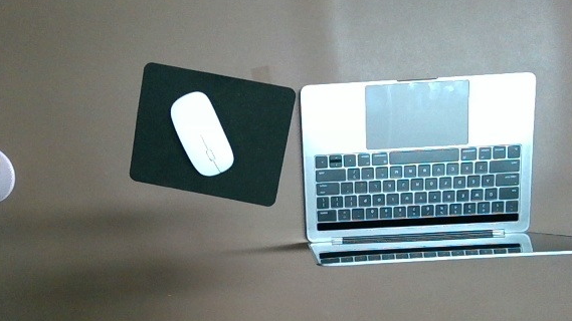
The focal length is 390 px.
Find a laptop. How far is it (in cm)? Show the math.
Location: (418, 164)
Opposite edges: (304, 176), (530, 163)
Apparent size = √((530 - 304)² + (176 - 163)²) = 226 px
Real size ≈ 30.1 cm
Distance from the camera = focal length × real size / apparent size = 390 × 30.1 / 226 = 51.9 cm
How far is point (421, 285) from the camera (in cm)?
54.7
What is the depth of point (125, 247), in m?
0.56
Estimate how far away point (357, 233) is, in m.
0.53
